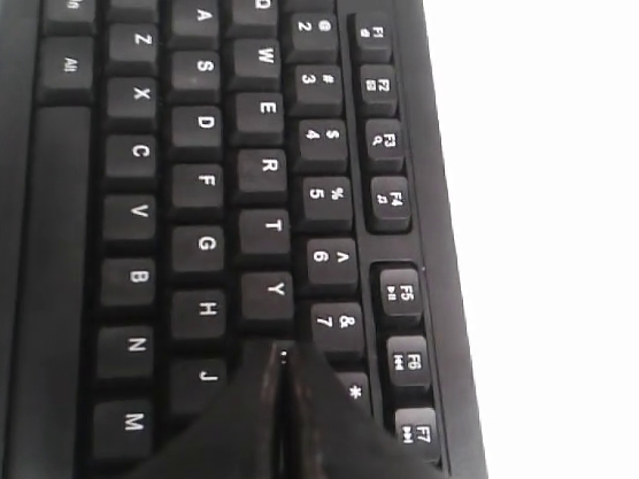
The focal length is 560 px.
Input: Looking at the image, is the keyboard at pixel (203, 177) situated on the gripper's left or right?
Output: Left
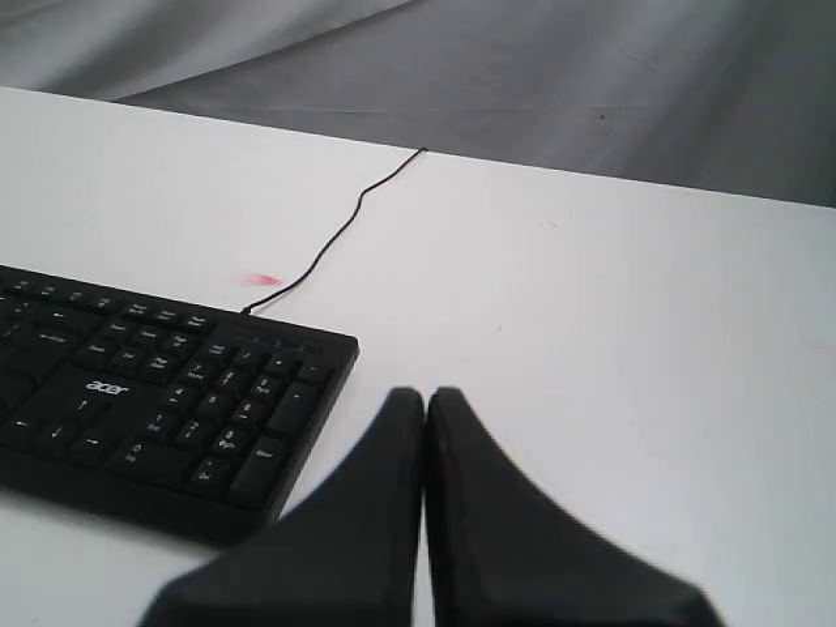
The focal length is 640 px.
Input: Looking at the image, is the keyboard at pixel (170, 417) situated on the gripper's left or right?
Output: Left
